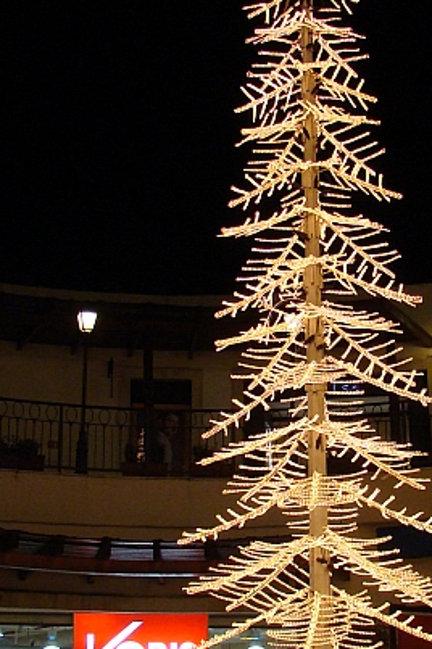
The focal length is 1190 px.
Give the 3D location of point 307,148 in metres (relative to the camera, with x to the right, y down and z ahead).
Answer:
(0.78, -1.50, 10.24)

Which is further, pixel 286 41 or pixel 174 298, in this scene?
pixel 174 298

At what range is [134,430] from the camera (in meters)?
19.2

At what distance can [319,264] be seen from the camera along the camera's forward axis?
1005cm

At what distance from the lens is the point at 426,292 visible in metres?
21.5

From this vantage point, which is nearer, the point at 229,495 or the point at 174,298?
the point at 229,495

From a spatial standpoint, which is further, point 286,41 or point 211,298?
point 211,298

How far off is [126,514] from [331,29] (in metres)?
8.63

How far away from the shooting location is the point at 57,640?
1645 cm

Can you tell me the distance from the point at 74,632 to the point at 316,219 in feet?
24.2

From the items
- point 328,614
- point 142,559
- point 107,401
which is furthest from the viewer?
point 107,401

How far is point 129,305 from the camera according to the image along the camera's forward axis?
60.1ft

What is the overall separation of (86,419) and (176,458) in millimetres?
1606

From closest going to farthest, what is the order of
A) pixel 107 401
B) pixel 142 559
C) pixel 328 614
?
pixel 328 614
pixel 142 559
pixel 107 401

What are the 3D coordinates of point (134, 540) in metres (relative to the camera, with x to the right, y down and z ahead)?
(-1.06, 2.82, 15.40)

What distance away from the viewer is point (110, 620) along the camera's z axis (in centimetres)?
1511

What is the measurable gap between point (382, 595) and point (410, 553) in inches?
29.2

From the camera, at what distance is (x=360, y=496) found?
31.6ft

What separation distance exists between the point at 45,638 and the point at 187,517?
2590 mm

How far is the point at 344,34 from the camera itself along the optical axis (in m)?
10.2

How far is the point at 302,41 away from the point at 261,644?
9.69 metres

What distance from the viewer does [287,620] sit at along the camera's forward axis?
30.9ft

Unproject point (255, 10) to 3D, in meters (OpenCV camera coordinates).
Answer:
(0.34, -2.64, 10.20)
